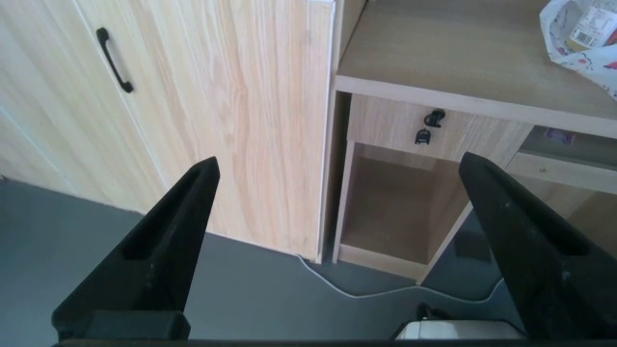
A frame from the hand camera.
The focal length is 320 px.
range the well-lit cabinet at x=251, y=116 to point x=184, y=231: 51.8 centimetres
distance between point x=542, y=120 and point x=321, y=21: 35.3 centimetres
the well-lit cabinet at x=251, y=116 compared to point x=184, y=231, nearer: Point x=184, y=231
